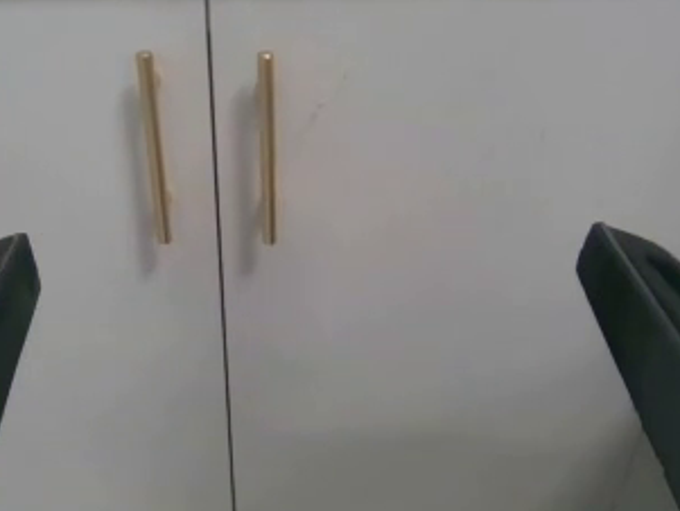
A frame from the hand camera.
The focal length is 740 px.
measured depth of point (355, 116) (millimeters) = 541
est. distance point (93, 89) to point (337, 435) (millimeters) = 396
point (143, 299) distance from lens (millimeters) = 607
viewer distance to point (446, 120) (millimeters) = 550
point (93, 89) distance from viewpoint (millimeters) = 507
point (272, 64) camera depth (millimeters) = 486
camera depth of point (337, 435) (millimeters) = 714
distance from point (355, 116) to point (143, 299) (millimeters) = 232
